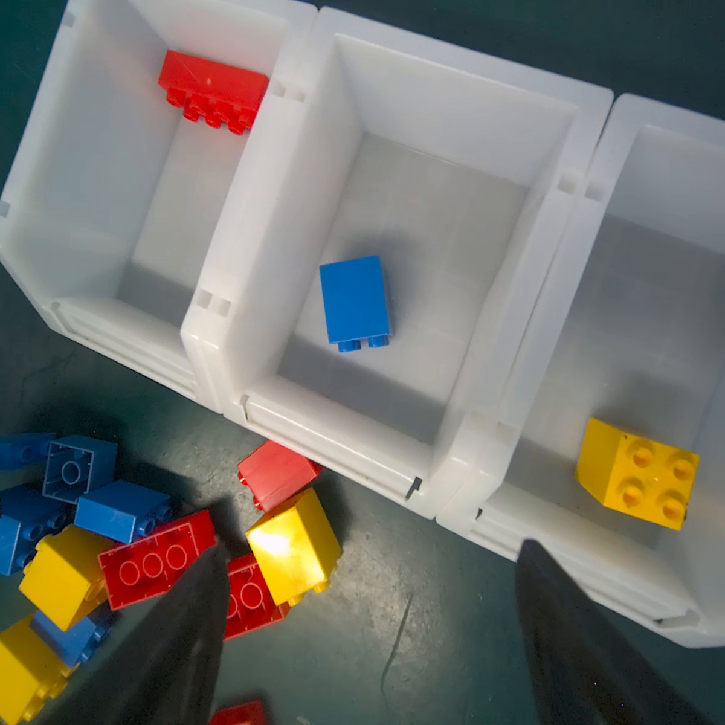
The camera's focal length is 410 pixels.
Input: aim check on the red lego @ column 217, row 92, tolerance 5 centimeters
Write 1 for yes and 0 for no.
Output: 0
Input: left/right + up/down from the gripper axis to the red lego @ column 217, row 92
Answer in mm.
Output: 77 millimeters left, then 101 millimeters up
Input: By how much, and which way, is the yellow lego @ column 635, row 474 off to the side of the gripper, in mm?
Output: 121 millimeters right
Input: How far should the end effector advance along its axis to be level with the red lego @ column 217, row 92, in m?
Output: 0.199 meters
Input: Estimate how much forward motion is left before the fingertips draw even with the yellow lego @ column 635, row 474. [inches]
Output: 2.8 inches
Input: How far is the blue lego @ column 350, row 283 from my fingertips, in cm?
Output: 13.7 centimeters
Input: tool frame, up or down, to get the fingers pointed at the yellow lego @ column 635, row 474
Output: down
